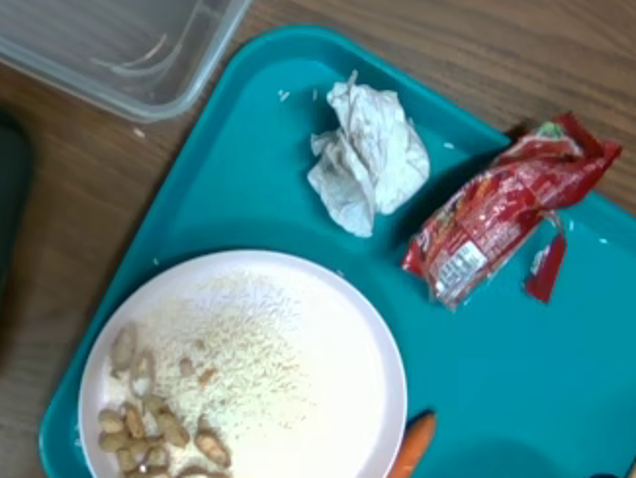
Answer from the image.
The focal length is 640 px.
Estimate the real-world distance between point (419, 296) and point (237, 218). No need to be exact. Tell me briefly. From point (419, 296) to point (237, 218) it is 0.12 m.
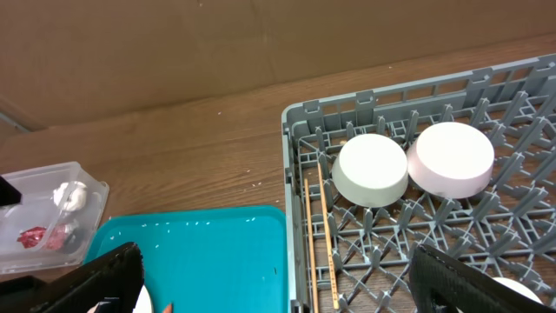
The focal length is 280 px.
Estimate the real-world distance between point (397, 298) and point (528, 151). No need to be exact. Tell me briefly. From point (397, 298) to point (528, 151) it is 0.33 m.
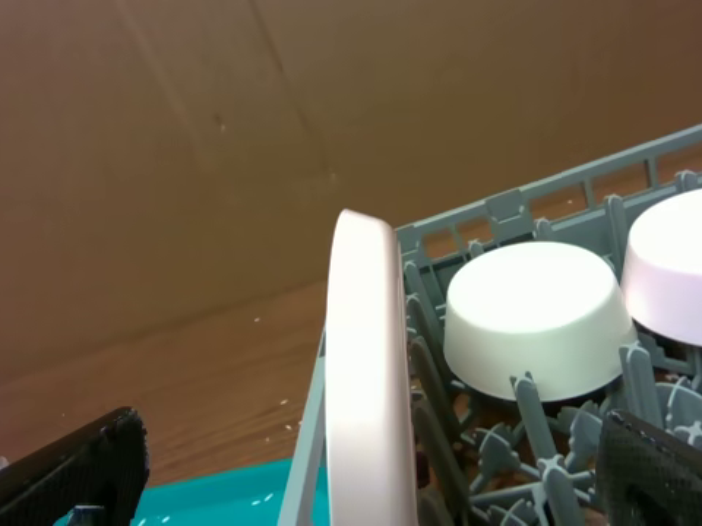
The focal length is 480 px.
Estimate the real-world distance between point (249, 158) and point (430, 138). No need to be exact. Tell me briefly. From point (249, 158) to point (430, 138) it is 0.23 m.
